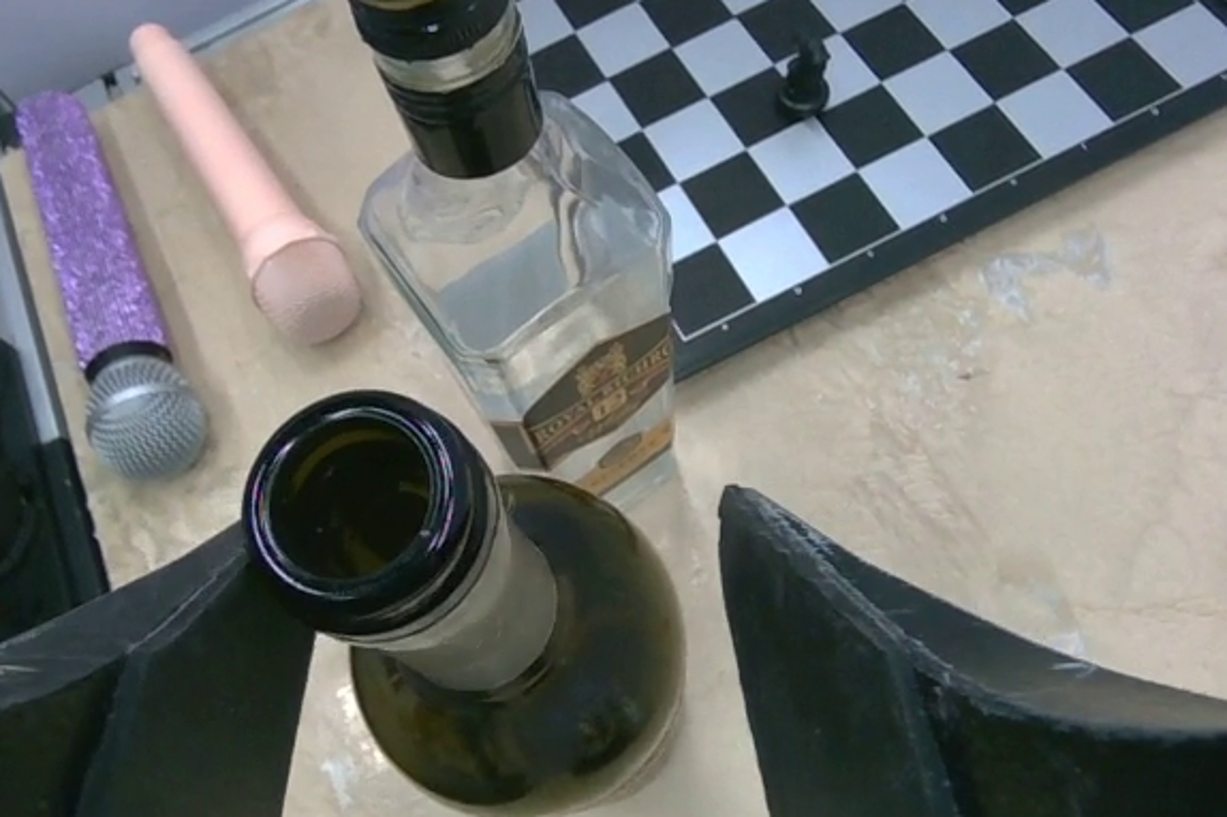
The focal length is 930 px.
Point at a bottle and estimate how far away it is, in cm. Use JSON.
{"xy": [488, 587], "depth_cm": 12.0}
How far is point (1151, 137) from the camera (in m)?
0.397
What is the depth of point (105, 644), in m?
0.084
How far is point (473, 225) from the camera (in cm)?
20.3
